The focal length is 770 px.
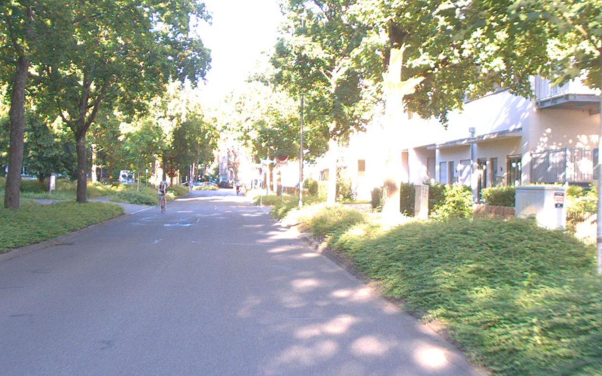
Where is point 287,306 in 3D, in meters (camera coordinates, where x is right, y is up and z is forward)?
(-0.17, -1.41, 9.64)

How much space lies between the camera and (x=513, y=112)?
104ft

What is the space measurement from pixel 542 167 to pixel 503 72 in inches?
334

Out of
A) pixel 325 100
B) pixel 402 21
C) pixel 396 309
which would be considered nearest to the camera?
pixel 396 309

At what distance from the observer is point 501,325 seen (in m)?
7.04

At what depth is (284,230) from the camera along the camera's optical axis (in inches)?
994

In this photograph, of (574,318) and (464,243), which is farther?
(464,243)

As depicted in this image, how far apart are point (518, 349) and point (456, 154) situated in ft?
110

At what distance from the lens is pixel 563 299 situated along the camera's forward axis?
20.4ft

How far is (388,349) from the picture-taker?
739 centimetres

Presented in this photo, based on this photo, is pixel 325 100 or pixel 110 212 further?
pixel 110 212

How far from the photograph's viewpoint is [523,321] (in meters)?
6.66

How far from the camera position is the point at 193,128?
74.3m

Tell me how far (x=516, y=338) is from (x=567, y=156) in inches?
853

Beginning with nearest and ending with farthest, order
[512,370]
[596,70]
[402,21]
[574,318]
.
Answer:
1. [574,318]
2. [512,370]
3. [596,70]
4. [402,21]

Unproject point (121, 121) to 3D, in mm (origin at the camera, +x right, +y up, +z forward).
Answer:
(-13018, 4570, 55244)

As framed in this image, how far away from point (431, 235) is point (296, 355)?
519 cm

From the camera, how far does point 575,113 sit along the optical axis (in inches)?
1179

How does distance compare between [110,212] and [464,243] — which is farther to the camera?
[110,212]

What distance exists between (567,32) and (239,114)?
45752mm

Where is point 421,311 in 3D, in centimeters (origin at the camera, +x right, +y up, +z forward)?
(147, -144, 950)

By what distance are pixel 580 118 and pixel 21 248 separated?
21.7 meters

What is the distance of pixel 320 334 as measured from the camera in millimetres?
7908
